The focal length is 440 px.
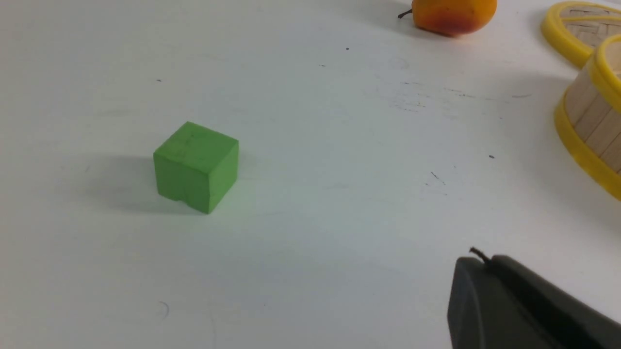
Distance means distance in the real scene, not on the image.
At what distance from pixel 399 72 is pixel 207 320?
299mm

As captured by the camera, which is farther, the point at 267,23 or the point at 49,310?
the point at 267,23

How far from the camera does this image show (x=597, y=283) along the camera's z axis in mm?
272

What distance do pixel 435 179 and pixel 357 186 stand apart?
0.200 feet

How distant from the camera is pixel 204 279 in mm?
227

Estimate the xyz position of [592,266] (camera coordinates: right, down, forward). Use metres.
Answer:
(0.179, 0.055, 0.282)

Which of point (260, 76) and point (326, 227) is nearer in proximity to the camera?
point (326, 227)

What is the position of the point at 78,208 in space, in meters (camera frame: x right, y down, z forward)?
(-0.131, 0.016, 0.246)

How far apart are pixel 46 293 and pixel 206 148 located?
0.345 ft

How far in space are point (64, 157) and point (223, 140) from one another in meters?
0.103

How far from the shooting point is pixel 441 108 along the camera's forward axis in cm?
38.7

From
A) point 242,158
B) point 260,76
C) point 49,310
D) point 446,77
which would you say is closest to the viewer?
point 49,310

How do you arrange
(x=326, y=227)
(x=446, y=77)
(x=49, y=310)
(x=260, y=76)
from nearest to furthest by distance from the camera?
(x=49, y=310)
(x=326, y=227)
(x=260, y=76)
(x=446, y=77)

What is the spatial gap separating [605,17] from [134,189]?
0.572 meters

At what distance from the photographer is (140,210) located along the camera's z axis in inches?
9.92

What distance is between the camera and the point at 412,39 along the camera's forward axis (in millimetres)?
474

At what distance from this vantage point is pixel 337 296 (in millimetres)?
233

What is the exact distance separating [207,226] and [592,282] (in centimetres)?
23.6

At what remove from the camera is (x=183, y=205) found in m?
0.259

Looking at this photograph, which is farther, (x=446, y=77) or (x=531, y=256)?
(x=446, y=77)

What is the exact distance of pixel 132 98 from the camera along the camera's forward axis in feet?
1.059

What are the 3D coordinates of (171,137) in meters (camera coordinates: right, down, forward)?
(-0.080, -0.024, 0.247)

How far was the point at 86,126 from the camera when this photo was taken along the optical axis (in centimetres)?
29.5
